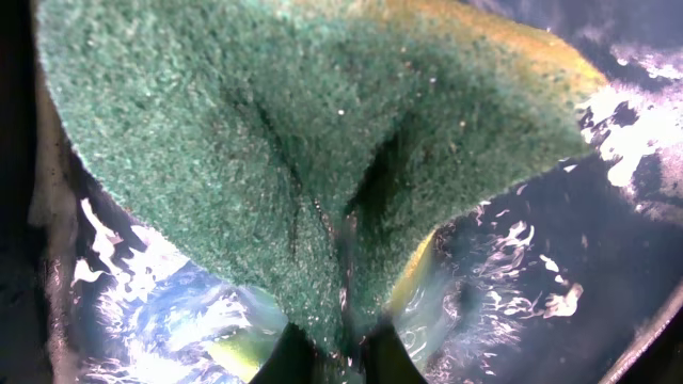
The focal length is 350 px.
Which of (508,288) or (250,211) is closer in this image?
(250,211)

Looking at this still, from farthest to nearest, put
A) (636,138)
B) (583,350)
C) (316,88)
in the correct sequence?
(583,350)
(636,138)
(316,88)

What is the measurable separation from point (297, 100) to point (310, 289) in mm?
39

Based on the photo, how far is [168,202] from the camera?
70 millimetres

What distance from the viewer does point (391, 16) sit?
0.060 meters

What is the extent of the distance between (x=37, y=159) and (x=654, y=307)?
0.173 meters

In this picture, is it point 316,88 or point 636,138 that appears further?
point 636,138

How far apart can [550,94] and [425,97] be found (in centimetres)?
2.4

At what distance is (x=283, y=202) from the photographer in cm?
7.3

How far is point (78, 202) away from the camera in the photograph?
7.9 centimetres

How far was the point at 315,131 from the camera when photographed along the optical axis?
0.069 meters

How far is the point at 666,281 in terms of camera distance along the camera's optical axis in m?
0.104

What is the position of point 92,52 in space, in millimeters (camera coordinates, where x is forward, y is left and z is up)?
(57, 42, 23)

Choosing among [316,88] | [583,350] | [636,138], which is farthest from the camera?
[583,350]

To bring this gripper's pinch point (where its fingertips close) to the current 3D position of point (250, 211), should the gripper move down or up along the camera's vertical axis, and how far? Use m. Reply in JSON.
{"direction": "up", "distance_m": 0.030}

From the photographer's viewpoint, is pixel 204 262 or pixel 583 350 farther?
pixel 583 350

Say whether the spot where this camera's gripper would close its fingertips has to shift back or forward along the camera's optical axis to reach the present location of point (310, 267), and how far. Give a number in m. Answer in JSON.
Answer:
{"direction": "back", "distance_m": 0.021}

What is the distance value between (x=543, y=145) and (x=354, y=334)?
5.6 centimetres

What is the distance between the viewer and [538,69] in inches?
2.55

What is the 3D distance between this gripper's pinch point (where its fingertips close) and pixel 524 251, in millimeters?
54

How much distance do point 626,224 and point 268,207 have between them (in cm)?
9.8

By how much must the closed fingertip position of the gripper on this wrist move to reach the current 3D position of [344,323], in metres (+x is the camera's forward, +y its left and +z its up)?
(-0.019, -0.001, 0.005)

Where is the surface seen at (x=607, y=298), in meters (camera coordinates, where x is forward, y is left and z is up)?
(0.105, -0.082, -0.032)

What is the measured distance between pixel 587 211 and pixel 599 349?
55 millimetres

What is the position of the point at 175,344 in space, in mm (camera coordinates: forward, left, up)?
(98, 47, -43)

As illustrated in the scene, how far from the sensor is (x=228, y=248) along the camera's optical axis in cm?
7.4

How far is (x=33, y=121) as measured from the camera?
0.230 ft
